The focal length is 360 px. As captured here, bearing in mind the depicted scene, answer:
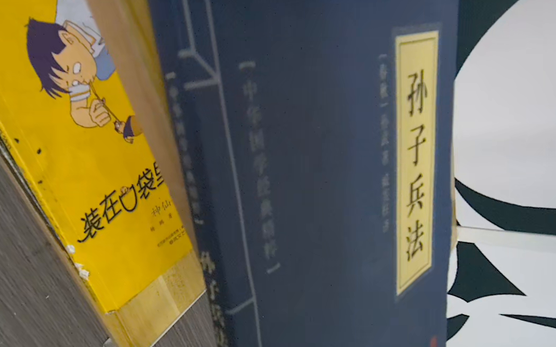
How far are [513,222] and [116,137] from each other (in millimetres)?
337

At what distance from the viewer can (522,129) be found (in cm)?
31.8

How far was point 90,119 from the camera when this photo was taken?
0.664ft

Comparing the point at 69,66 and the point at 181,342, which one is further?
the point at 181,342

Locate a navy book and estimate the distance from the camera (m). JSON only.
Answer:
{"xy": [306, 231], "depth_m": 0.102}

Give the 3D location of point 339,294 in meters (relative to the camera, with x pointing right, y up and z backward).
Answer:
(0.019, -0.037, -0.118)

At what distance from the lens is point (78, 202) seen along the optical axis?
0.196 meters

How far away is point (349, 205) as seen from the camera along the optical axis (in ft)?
0.388

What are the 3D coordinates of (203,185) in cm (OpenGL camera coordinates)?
(-1.7, -0.3, -7.6)

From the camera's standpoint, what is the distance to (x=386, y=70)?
12.7 centimetres

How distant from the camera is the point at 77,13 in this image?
195 mm

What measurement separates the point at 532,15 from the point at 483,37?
0.027 metres

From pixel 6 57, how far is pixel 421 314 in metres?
0.231

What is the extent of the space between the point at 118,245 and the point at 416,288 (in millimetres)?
171

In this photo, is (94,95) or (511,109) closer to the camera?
(94,95)

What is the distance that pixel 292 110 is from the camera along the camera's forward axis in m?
0.094

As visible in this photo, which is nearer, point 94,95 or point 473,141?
point 94,95

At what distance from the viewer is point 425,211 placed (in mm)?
160
